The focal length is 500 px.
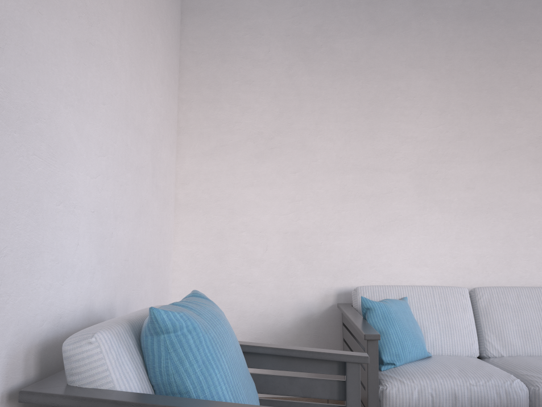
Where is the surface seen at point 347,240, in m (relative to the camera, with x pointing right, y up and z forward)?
(0.47, -0.23, 3.07)

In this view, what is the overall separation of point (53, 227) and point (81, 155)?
277mm

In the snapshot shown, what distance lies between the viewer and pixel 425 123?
3.15 m

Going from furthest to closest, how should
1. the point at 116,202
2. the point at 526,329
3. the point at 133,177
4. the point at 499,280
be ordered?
1. the point at 499,280
2. the point at 526,329
3. the point at 133,177
4. the point at 116,202

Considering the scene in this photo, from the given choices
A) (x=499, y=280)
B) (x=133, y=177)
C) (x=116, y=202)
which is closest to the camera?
(x=116, y=202)

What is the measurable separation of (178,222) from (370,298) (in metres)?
1.22

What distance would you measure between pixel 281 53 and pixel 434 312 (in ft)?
5.92

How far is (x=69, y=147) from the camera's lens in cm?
142

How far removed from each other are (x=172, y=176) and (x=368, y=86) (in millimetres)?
1345

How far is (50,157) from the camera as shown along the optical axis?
1.30 meters

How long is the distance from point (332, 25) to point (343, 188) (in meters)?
1.05

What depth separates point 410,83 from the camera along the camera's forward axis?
3176mm

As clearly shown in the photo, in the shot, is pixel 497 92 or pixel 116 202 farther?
pixel 497 92

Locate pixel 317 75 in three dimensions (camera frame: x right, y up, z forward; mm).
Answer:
(294, 804, 3172)

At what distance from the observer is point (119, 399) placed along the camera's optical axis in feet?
3.43

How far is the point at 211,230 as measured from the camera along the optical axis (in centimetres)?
307

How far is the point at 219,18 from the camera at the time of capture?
3.20 metres

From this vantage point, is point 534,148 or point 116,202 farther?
point 534,148

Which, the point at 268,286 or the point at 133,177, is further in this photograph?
the point at 268,286

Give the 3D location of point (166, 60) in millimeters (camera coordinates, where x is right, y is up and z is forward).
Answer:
(-573, 786, 2773)

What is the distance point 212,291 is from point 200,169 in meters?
0.74

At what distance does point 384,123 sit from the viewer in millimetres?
3148

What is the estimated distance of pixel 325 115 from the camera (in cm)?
315
